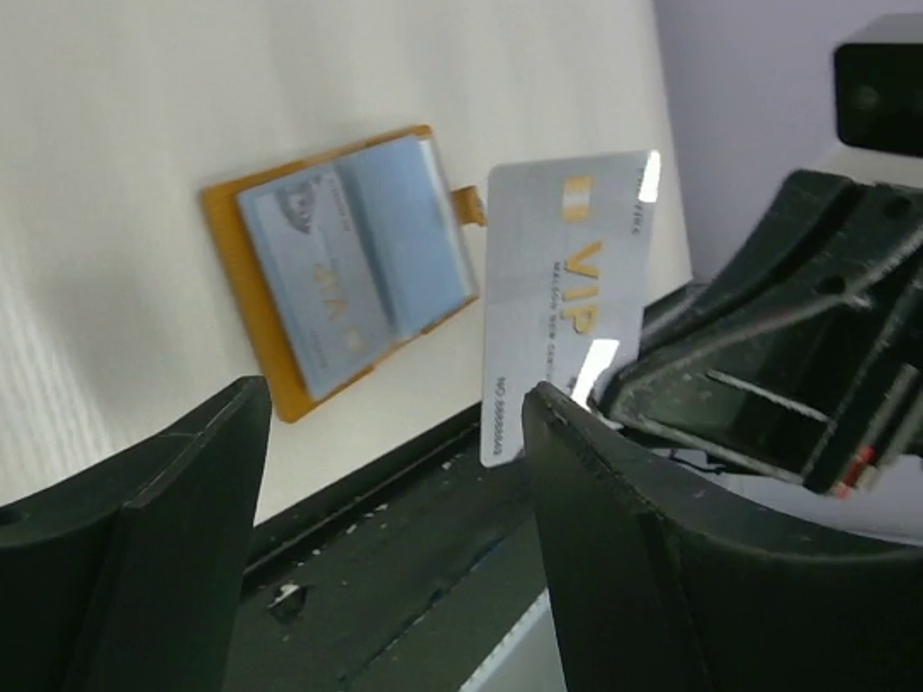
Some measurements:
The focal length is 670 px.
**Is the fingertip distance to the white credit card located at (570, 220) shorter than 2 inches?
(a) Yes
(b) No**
b

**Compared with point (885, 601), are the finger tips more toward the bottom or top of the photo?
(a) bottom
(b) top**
b

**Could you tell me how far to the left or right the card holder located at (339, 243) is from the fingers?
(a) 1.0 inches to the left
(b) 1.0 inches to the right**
a

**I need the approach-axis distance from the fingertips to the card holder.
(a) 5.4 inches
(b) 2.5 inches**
a

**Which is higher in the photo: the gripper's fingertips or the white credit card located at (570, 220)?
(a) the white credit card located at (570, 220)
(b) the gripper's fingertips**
a

